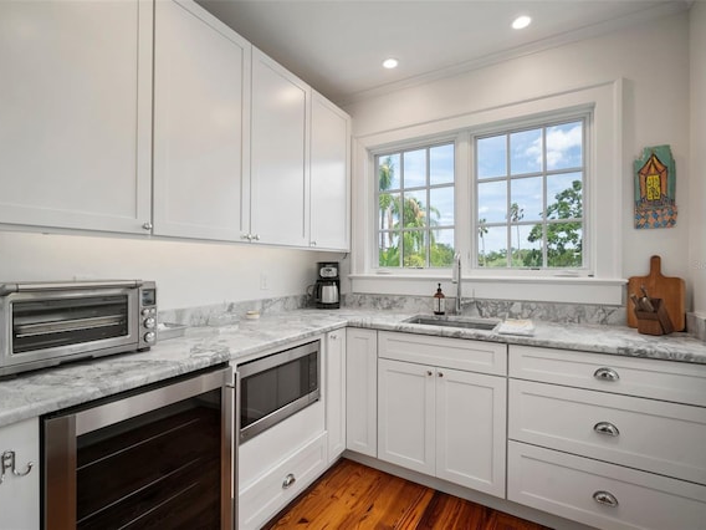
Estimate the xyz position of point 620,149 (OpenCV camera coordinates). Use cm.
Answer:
(152, -65, 209)

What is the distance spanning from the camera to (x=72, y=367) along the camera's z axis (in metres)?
1.14

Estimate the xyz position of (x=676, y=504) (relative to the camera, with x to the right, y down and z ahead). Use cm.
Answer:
(133, 99, 153)

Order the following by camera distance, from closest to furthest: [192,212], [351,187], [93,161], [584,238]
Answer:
1. [93,161]
2. [192,212]
3. [584,238]
4. [351,187]

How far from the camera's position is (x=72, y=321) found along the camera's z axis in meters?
1.15

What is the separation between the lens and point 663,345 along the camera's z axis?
5.26ft

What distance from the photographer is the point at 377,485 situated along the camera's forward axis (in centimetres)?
209

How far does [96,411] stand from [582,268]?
2.55 m

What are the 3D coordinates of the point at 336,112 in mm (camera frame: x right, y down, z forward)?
(-131, -1149, 2688)

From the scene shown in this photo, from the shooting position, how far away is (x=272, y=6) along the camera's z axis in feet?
6.17

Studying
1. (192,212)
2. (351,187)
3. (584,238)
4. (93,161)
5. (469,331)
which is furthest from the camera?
(351,187)

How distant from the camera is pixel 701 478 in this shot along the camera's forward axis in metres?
1.49

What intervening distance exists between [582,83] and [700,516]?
2.22 meters

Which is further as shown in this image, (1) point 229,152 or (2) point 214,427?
(1) point 229,152

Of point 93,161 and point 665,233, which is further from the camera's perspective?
point 665,233

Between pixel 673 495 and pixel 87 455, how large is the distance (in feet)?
7.17

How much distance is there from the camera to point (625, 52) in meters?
2.10

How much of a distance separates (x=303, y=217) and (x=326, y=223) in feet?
0.93

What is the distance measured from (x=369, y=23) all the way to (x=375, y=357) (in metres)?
1.94

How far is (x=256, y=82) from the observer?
1934 millimetres

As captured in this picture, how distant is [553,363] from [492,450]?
554 mm

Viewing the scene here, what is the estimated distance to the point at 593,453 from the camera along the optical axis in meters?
1.65

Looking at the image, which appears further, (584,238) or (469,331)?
(584,238)
